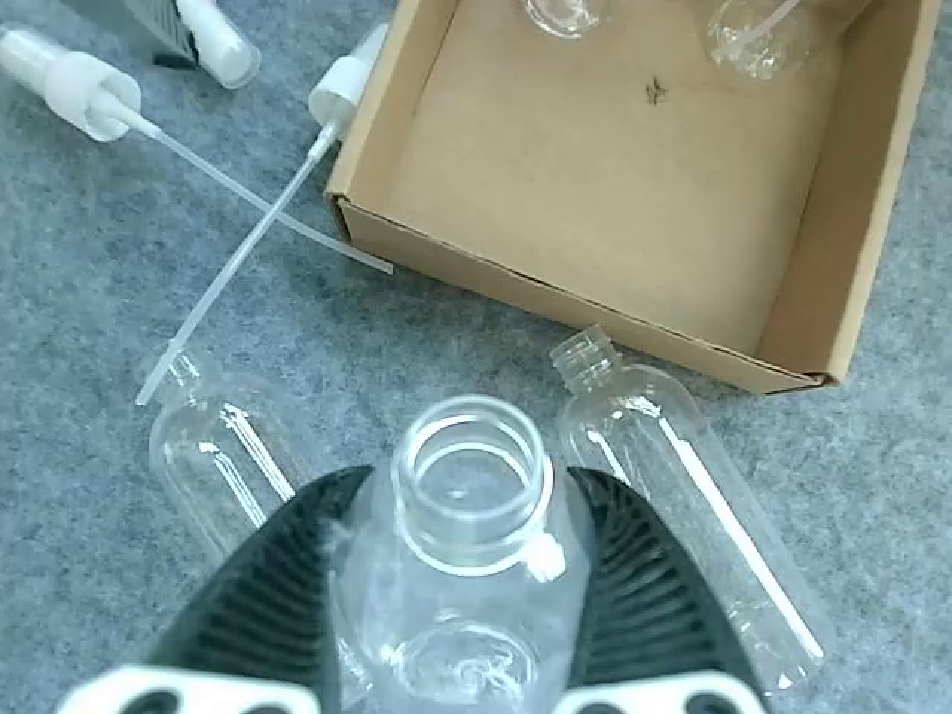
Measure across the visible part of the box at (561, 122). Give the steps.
Physical span: about 15.4 cm
Endpoints: (373, 73), (890, 208)
Span in pixels = sqrt((890 - 373)^2 + (208 - 73)^2) = 534 px
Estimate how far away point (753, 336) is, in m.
0.230
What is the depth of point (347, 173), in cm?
18.4
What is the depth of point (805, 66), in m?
0.249
